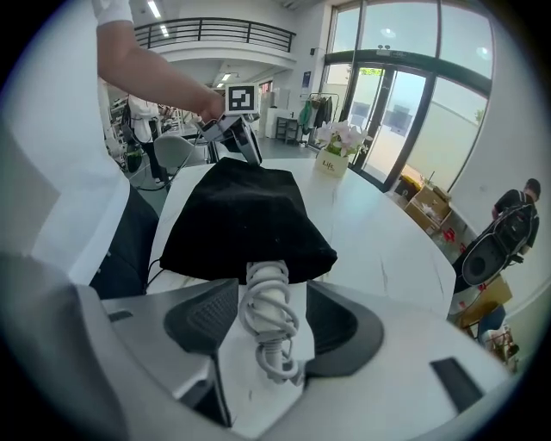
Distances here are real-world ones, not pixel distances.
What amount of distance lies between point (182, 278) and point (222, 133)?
295 mm

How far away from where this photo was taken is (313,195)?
0.339 meters

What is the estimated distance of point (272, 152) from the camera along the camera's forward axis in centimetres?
290.6

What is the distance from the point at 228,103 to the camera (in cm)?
20.4

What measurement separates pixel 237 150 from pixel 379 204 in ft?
1.526

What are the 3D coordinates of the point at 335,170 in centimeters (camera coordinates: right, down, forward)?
(22.4, -16.9, 43.3)

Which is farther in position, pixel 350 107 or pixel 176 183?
pixel 350 107

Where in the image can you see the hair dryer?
(269, 332)

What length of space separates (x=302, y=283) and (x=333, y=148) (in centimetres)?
42.4

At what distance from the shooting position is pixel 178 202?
0.262 meters

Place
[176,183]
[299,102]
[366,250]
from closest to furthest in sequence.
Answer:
[366,250] → [176,183] → [299,102]

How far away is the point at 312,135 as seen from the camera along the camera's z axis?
335.8 centimetres

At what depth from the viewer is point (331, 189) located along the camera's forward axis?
37.5cm

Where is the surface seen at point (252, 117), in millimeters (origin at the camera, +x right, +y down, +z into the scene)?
(-50, -233, 260)

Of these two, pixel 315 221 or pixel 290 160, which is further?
pixel 290 160

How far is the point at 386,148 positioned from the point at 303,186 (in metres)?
2.811

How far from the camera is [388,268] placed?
195 mm

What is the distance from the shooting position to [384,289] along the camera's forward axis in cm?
16.5
